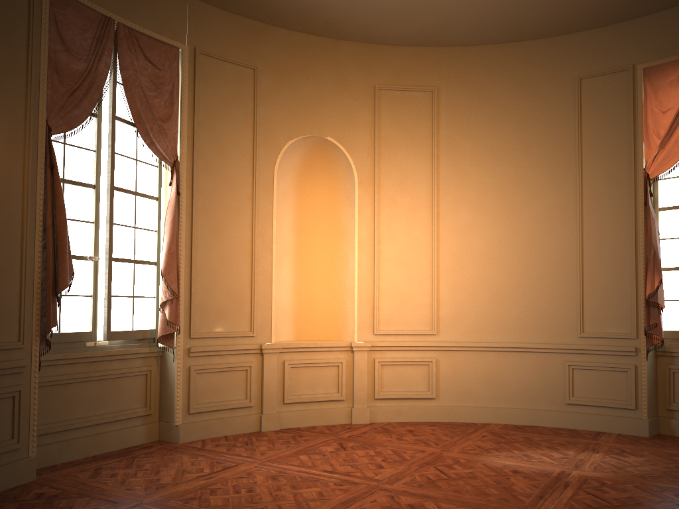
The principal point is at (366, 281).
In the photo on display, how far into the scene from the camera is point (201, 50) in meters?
5.72

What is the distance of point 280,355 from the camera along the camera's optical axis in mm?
6171

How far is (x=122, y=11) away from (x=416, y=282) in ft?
12.7

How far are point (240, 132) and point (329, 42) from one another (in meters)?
1.52

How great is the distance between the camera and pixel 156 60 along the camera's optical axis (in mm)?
5392

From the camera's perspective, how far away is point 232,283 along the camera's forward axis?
5.90 metres

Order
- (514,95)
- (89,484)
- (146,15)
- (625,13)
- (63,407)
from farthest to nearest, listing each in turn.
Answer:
1. (514,95)
2. (625,13)
3. (146,15)
4. (63,407)
5. (89,484)

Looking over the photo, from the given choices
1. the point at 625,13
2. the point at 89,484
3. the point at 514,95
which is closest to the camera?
the point at 89,484

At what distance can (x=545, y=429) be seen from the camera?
618 cm

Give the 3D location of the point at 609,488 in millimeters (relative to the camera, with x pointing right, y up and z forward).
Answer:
(1726, -1467, 4175)

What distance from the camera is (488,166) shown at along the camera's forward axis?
21.7 feet

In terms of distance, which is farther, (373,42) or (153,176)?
(373,42)

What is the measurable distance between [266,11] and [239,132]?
1.26m

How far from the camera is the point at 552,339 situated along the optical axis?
6351mm

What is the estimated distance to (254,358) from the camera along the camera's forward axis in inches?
237

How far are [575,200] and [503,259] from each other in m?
0.98

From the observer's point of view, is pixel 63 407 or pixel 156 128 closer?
pixel 63 407

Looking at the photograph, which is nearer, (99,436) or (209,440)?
(99,436)

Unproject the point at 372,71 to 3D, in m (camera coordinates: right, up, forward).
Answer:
(0.07, 2.38, 6.66)

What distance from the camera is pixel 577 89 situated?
20.7 ft

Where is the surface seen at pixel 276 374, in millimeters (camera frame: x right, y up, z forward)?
(-931, -965, 6092)

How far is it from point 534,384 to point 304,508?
137 inches

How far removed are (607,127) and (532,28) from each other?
134cm
